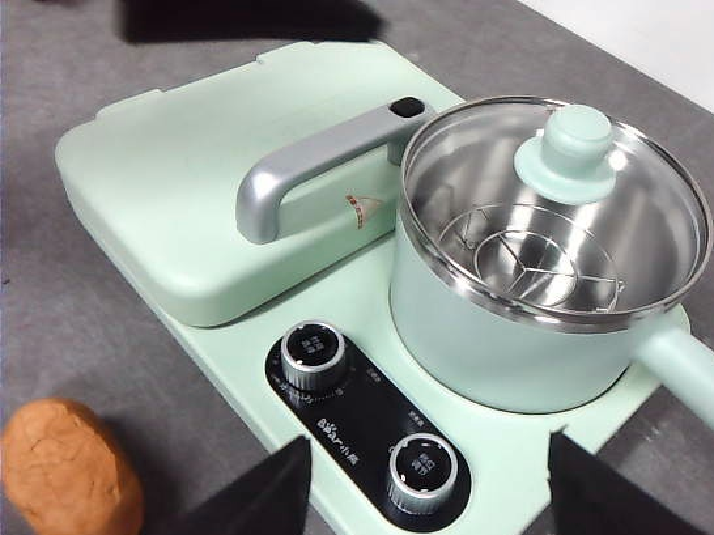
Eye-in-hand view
How much jaw opening does the lid at pixel (579, 183) require? Roughly is fine. Reply in plain English.
From the image, the width of the lid at pixel (579, 183) is estimated at 103 mm.
wondering how long the lid at pixel (579, 183) is
Roughly is fine. Reply in plain English.
The longest measurement of the lid at pixel (579, 183) is around 155 mm.
Estimate how far from the lens the potato is. Roughly is fine. Reply in plain English.
The distance from the camera to the potato is 282 mm.
